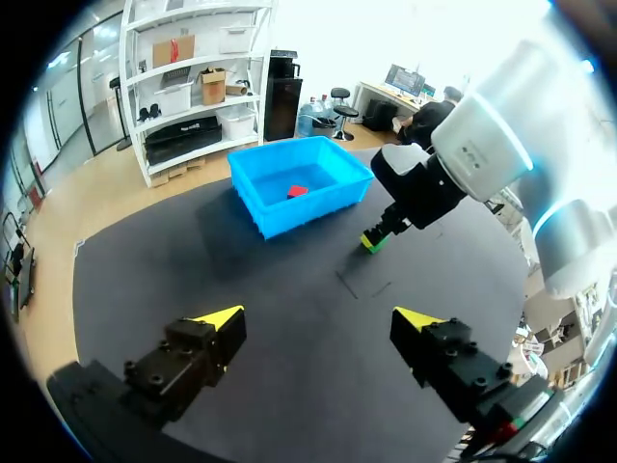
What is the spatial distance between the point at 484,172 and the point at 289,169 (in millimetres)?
379

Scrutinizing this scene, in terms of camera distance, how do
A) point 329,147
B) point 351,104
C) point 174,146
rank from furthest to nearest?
point 351,104 → point 174,146 → point 329,147

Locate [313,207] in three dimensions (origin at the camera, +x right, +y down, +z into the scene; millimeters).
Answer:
(-6, -45, 326)

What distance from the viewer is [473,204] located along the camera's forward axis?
1.797 feet

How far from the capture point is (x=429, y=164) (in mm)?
188

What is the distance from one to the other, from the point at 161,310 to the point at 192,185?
145.5 cm

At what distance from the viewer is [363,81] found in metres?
2.056

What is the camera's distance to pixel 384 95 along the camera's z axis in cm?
196.1

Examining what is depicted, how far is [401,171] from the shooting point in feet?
0.703

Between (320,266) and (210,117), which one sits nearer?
(320,266)

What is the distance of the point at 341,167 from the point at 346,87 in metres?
2.400

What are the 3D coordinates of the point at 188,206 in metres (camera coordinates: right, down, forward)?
(-0.245, -0.055, 0.327)

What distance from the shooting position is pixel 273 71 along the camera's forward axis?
1.390 metres

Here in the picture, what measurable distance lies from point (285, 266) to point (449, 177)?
0.796 ft

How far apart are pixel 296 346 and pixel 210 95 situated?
63.21 inches

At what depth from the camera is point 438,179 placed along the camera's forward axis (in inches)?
7.15

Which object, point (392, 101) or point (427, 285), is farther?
point (392, 101)

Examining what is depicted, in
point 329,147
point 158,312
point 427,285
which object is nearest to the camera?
point 158,312

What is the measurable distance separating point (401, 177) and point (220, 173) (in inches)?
63.53

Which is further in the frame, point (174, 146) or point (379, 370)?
point (174, 146)

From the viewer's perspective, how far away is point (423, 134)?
1471 mm

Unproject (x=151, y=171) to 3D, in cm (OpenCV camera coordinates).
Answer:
(-136.3, -53.2, 118.9)

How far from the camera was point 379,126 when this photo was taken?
8.347ft
